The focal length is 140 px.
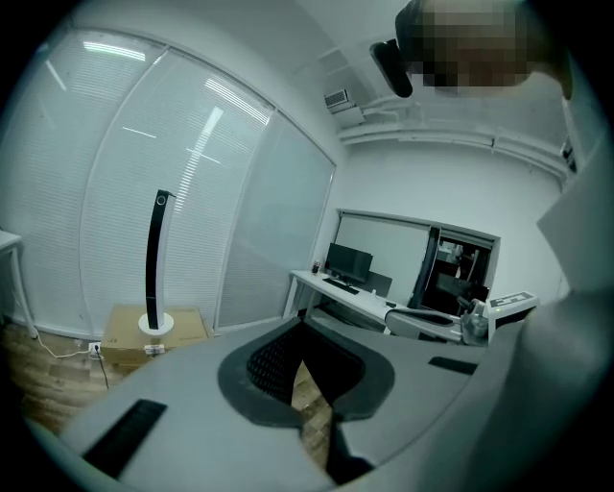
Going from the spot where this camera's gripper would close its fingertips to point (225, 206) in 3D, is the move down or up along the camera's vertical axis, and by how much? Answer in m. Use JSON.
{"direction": "up", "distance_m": 0.393}

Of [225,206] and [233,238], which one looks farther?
[233,238]

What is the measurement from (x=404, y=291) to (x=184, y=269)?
2.316 meters

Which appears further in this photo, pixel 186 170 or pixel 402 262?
pixel 402 262

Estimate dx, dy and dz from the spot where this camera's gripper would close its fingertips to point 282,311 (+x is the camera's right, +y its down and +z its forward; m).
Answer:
(-0.324, 0.836, 1.782)

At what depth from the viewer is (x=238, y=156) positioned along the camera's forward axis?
1.033 m

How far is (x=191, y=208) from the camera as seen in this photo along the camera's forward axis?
2.922 feet

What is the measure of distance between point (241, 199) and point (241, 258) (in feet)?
1.779

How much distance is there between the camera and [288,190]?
150.6cm

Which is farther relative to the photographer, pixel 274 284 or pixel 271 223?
pixel 274 284

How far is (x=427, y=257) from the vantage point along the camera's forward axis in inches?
59.52

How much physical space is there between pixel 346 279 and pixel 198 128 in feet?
6.962

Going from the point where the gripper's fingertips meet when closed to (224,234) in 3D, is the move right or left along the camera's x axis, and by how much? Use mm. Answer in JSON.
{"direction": "left", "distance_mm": 694}

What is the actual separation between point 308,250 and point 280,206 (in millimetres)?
752

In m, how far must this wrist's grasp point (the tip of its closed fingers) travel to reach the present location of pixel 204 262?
1.261

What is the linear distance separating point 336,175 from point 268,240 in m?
1.445

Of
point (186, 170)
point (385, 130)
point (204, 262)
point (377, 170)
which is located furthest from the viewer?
point (377, 170)

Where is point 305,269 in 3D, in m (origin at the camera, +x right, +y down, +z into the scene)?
(0.002, 0.315, 2.041)

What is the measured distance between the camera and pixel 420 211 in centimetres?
146.1

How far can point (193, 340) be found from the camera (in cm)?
68.0

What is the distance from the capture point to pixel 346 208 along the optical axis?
2.097 m

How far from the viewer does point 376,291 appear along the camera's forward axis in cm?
158.9

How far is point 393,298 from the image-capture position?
164.6 cm

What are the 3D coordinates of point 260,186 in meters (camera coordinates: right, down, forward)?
(-0.419, -0.566, 1.264)

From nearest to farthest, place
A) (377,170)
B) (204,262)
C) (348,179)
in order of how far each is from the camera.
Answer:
(204,262) < (377,170) < (348,179)

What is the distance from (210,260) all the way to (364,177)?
2.235 m

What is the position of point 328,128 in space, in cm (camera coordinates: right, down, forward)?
(32.6, -168.0, 169.3)
